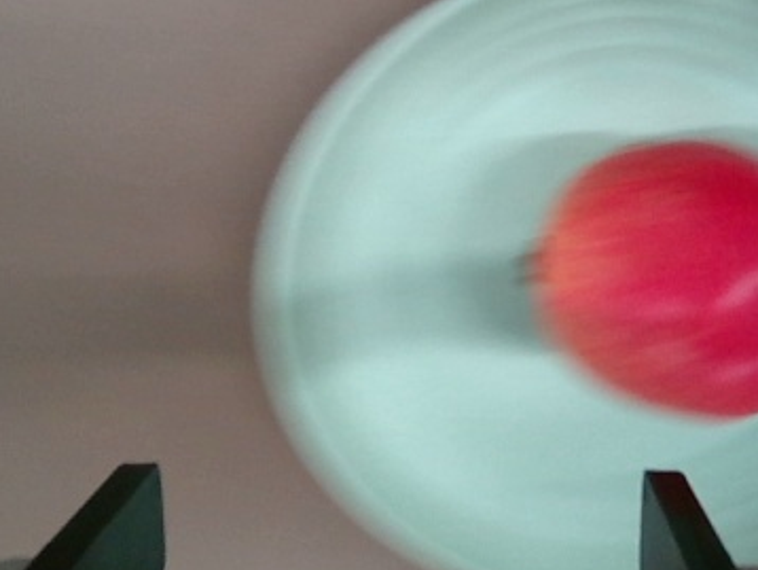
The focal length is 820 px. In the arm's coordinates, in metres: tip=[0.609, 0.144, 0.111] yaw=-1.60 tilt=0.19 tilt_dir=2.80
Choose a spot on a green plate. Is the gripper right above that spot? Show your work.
Green plate: at (430, 410)
Going straight down, the gripper lands at: (445, 276)
Offset right in the image ≈ -0.006 m
Offset up in the image ≈ -0.049 m
Image right, in the arm's axes = (cos(yaw), sin(yaw)) = (cos(-1.60), sin(-1.60)) = (-0.029, -1.000)
Image up, in the arm's axes = (-sin(yaw), cos(yaw)) = (1.000, -0.029)
Move = offset right * image right + offset up * image up = -0.006 * (-0.029, -1.000) + (-0.049) * (1.000, -0.029) = (-0.049, 0.007) m
New position = tip + move = (0.609, 0.144) + (-0.049, 0.007) = (0.560, 0.151) m
Length of the move = sqrt((-0.049)^2 + 0.007^2) = 0.049 m
Lined up (within 0.02 m)? 0.049 >= 0.02, so no
